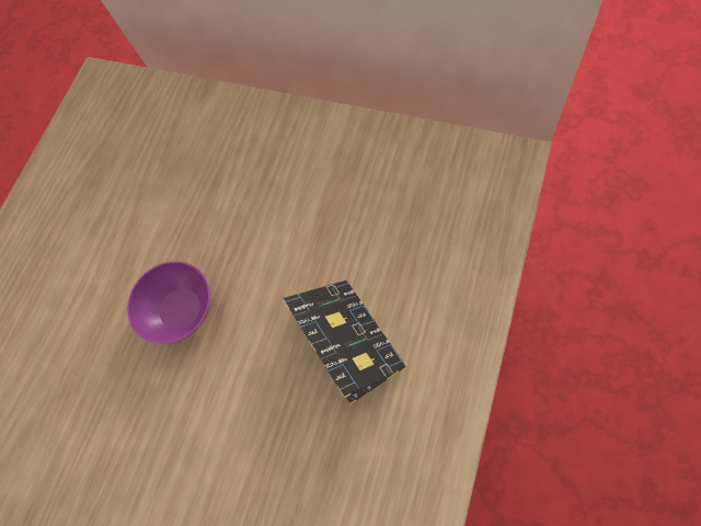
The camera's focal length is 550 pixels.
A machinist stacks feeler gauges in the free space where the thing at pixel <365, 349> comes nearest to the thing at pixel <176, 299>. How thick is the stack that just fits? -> 118 millimeters
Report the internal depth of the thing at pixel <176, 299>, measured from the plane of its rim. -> 40 millimeters
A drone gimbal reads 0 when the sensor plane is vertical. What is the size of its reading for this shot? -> 68 degrees
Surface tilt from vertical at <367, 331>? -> 50 degrees
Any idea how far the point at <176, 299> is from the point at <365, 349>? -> 311 millimeters
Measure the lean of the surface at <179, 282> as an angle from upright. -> 48 degrees
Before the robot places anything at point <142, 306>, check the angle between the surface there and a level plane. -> 52 degrees
